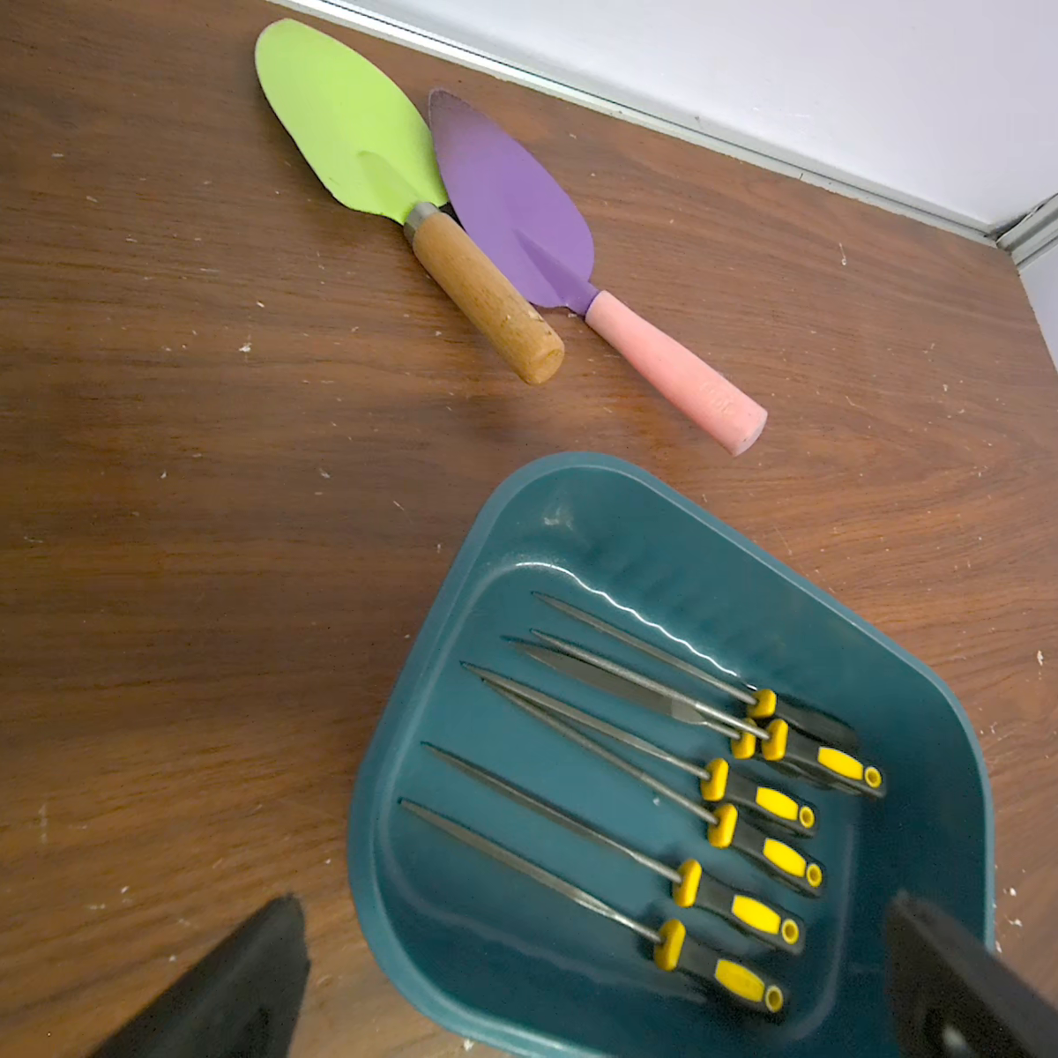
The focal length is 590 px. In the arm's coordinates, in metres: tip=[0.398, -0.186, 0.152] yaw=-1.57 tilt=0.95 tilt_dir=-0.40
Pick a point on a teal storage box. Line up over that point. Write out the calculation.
Teal storage box: at (760, 633)
Spot straight below the gripper: (406, 868)
Gap right in the image ~ 0.136 m
Gap up in the image ~ 0.086 m
Image right, in the arm's axes = (cos(yaw), sin(yaw)) = (cos(-1.57), sin(-1.57)) = (0.001, -1.000)
Image up, in the arm's axes = (-sin(yaw), cos(yaw)) = (1.000, 0.001)
Move = gap right * image right + gap up * image up = 0.136 * (0.001, -1.000) + 0.086 * (1.000, 0.001) = (0.086, -0.136) m
Target = tip + move = (0.398, -0.186) + (0.086, -0.136) = (0.484, -0.322) m
Distance to move = sqrt(0.086**2 + (-0.136)**2) = 0.161 m
Lined up before the move (within 0.02 m)? 0.161 >= 0.02, so no
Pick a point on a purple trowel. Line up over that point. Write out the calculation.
Purple trowel: at (519, 214)
Spot straight below the gripper: (406, 868)
Gap right in the image ~ 0.020 m
Gap up in the image ~ 0.278 m
Image right, in the arm's axes = (cos(yaw), sin(yaw)) = (cos(-1.57), sin(-1.57)) = (0.001, -1.000)
Image up, in the arm's axes = (-sin(yaw), cos(yaw)) = (1.000, 0.001)
Move = gap right * image right + gap up * image up = 0.020 * (0.001, -1.000) + 0.278 * (1.000, 0.001) = (0.278, -0.020) m
Target = tip + move = (0.398, -0.186) + (0.278, -0.020) = (0.676, -0.206) m
Distance to move = sqrt(0.278**2 + (-0.020)**2) = 0.279 m
Lined up before the move (within 0.02 m)? 0.279 >= 0.02, so no
